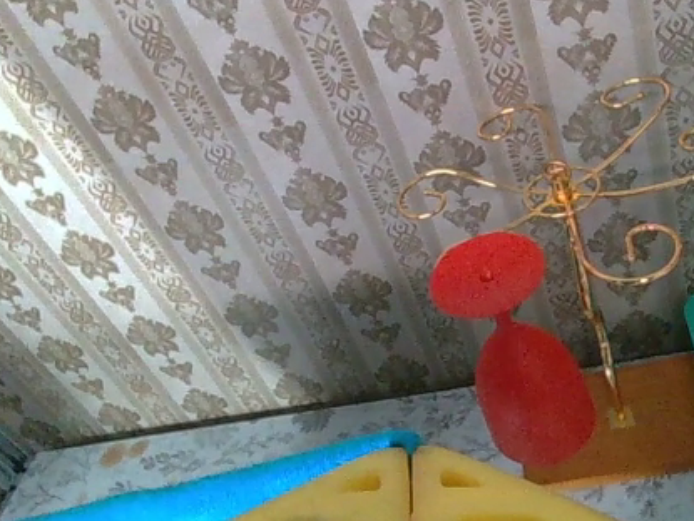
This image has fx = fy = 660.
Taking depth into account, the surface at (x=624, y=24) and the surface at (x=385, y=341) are 44 cm apart.
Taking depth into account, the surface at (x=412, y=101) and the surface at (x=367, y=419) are 41 cm apart.
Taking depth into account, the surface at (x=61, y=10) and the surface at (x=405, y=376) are 54 cm apart.
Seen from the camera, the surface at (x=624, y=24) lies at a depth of 50 cm.
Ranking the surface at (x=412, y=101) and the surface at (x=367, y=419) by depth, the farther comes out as the surface at (x=367, y=419).
